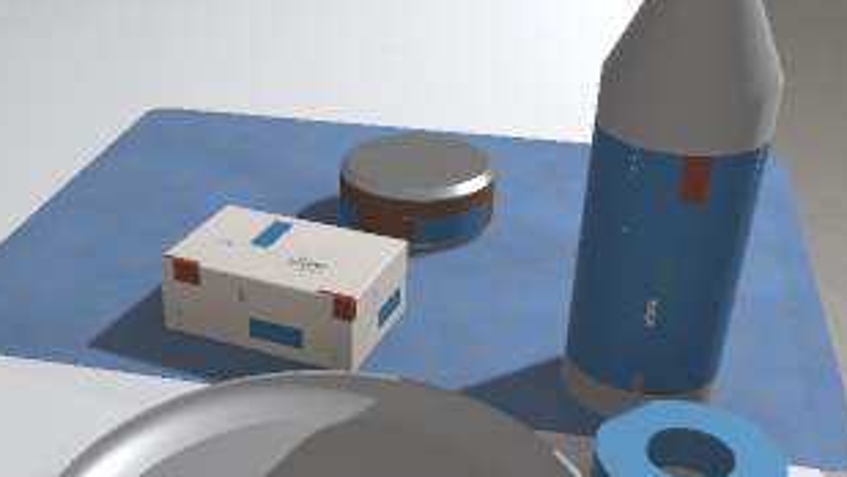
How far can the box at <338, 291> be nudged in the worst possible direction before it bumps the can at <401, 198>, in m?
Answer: ~0.05 m.
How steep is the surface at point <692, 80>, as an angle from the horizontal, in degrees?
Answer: ~64 deg.
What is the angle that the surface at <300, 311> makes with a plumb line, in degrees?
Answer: ~0 deg.
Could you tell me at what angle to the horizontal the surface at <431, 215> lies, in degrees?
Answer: ~90 deg.
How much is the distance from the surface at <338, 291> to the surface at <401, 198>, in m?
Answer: ~0.11 m.
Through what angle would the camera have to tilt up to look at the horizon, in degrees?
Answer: ~27 deg.
